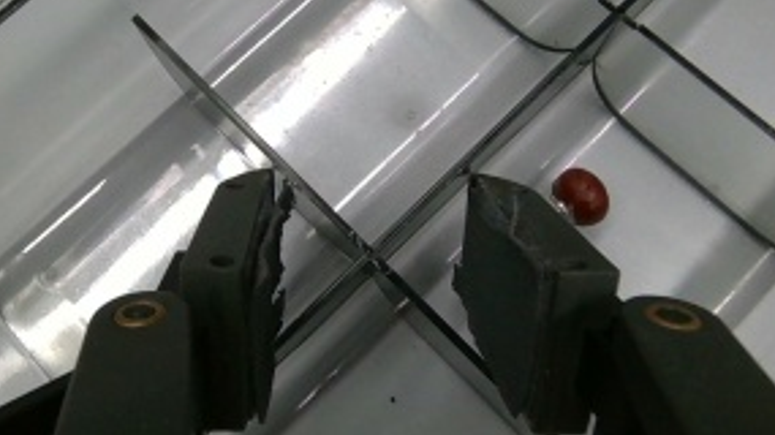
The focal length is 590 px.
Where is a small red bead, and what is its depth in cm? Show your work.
Pixel: (577, 194)
Edges: (564, 174), (602, 217)
Size in the image = √((602 - 564)² + (217 - 174)²) = 57 px
True size ≈ 1.0 cm
Depth = focal length · true size / size in the image = 590 · 1.0 / 57 = 10.4 cm
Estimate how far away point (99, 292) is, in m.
0.12
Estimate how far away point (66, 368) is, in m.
0.12
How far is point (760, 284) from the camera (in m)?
0.11
